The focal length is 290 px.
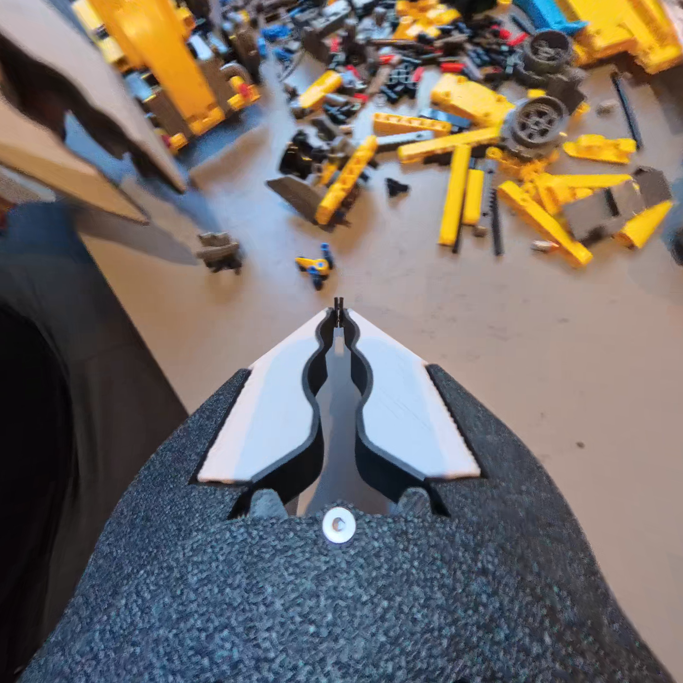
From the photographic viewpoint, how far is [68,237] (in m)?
0.329

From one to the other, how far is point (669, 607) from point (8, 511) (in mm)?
432

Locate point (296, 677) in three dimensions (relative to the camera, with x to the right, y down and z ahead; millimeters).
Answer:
(-6, 43, 36)

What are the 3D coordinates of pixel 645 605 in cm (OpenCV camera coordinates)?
(15.0, 13.0, 14.1)

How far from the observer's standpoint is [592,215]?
0.177 metres

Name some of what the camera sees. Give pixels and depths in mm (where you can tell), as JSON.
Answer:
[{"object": "small black pin", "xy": [338, 305]}, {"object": "gear", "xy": [220, 249], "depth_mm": 179}]

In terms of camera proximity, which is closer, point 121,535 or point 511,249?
point 121,535

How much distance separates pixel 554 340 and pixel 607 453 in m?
0.066

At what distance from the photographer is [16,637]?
239 mm

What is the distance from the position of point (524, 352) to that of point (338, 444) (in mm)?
124

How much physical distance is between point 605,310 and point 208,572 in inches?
8.96

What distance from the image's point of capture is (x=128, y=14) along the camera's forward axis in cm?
16.0

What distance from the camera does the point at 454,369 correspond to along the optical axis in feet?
0.568

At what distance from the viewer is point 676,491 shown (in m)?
0.150

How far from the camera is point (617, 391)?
0.534 feet

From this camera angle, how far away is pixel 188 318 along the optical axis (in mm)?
195

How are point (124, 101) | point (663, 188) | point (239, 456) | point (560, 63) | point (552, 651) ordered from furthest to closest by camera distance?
point (560, 63) > point (663, 188) > point (124, 101) > point (239, 456) > point (552, 651)

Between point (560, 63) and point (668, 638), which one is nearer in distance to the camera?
point (668, 638)
